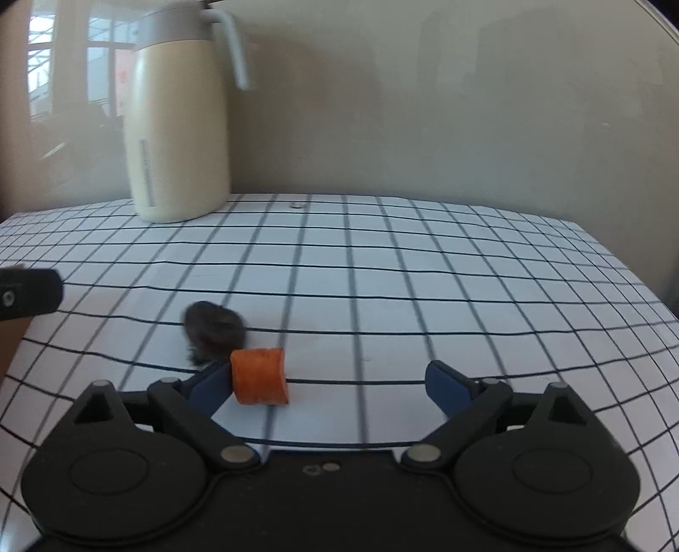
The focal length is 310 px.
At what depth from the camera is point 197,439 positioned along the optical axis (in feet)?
0.194

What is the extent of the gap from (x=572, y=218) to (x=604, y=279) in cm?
22.8

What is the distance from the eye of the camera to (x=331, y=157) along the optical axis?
0.412m

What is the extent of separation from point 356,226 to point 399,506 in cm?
31.6

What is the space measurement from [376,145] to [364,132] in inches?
0.95

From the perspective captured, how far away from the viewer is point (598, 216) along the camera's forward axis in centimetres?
43.9

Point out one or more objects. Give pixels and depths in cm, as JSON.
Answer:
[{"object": "checked tablecloth", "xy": [425, 263], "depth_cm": 28.2}]

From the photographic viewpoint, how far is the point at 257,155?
1.334ft

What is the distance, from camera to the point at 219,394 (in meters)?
0.114

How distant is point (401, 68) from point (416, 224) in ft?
0.716

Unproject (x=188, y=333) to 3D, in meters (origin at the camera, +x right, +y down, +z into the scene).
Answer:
(-0.080, 0.025, 0.162)

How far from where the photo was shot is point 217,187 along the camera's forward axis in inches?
13.81

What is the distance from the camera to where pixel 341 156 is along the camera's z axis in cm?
41.1

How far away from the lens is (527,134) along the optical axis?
37.6 cm

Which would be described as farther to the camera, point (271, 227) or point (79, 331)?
point (271, 227)

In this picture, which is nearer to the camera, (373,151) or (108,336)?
(108,336)

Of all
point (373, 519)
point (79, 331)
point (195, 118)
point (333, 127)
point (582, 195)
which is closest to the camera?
point (373, 519)

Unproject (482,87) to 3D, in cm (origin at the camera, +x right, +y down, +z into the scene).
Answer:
(21.2, -28.4, 34.6)
